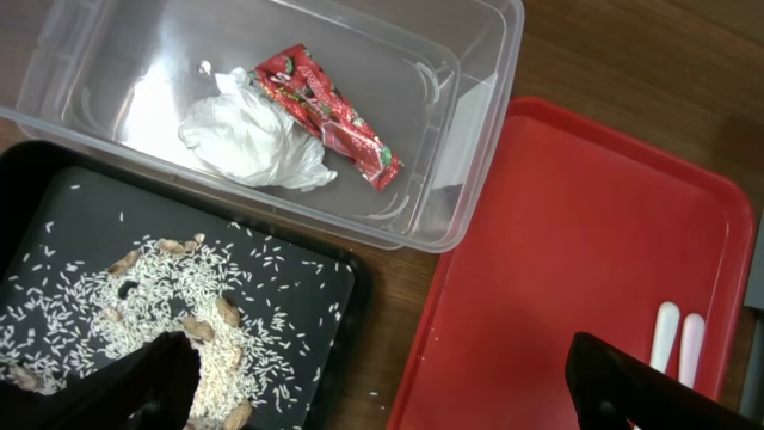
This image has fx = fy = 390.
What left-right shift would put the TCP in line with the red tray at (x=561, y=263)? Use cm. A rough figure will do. right: 17 cm
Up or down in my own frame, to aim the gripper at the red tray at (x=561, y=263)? down
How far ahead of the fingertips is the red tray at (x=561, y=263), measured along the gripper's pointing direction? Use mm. 232 mm
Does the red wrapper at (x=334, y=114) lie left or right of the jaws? left
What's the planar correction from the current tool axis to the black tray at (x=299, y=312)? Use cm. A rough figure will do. left: 7 cm / down: 14 cm
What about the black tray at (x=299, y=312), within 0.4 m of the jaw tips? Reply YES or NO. YES
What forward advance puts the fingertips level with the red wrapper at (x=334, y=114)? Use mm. 252 mm
